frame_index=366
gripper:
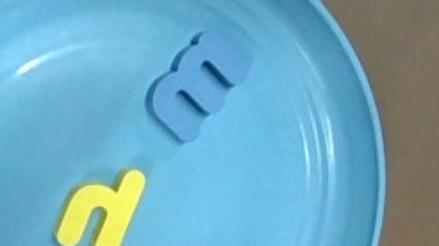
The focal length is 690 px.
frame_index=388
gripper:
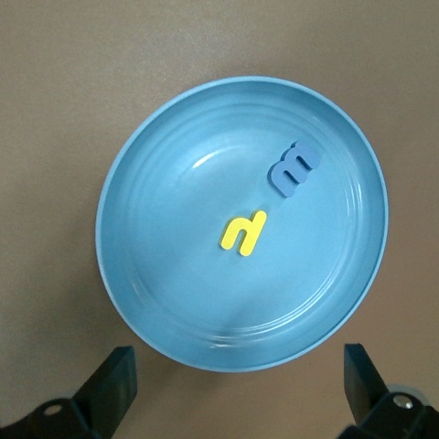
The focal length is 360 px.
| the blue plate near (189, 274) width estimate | 0.193 m. |
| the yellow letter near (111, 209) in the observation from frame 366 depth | 0.241 m. |
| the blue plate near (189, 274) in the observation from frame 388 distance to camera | 0.243 m. |
